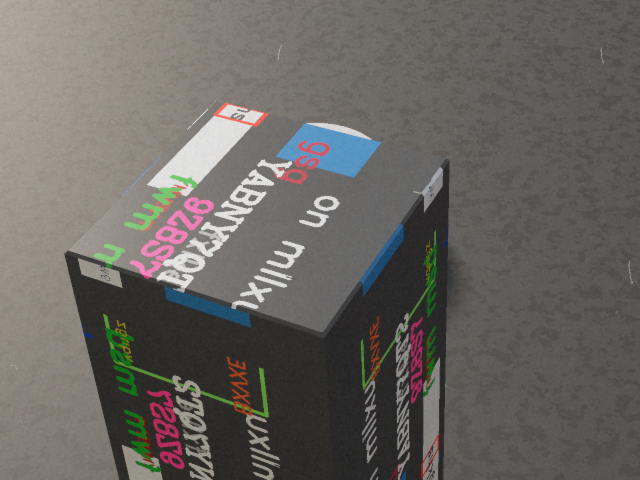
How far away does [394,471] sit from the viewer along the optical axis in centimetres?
36.6

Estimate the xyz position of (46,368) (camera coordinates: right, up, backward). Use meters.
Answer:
(-0.126, -0.059, -0.568)

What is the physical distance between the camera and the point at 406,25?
786 mm

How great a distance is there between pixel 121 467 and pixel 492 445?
0.204m

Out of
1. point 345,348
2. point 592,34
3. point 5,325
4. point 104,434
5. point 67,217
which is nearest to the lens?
point 345,348

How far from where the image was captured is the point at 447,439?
1.717ft

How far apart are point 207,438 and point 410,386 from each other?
0.062 meters

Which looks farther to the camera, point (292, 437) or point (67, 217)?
point (67, 217)

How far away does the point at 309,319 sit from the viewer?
0.289 meters

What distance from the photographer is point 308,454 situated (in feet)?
1.037

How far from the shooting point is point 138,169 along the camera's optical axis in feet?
2.240

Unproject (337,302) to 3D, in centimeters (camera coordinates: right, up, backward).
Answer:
(0.4, -1.5, -29.3)

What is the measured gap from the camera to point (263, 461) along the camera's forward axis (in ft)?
1.076

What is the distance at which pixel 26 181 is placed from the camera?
2.229 ft

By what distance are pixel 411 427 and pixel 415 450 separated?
1.4cm

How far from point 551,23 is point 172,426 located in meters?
0.514

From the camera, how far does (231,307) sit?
294mm

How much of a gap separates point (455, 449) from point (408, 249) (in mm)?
216

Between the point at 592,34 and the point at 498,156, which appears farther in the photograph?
the point at 592,34

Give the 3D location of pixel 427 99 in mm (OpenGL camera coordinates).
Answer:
(63, 82, -721)

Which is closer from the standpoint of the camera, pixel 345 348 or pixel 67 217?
pixel 345 348

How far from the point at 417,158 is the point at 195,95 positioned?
0.419 m

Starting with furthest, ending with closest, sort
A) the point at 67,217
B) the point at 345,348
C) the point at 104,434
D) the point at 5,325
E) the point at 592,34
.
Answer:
the point at 592,34 → the point at 67,217 → the point at 5,325 → the point at 104,434 → the point at 345,348
